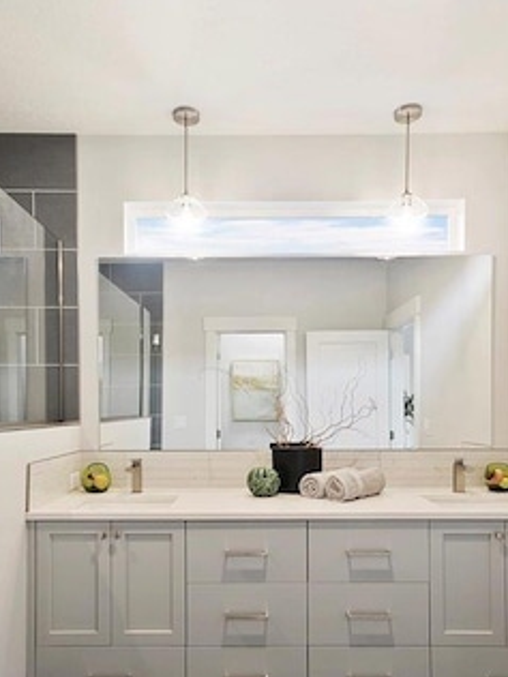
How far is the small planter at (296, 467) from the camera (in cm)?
259.8
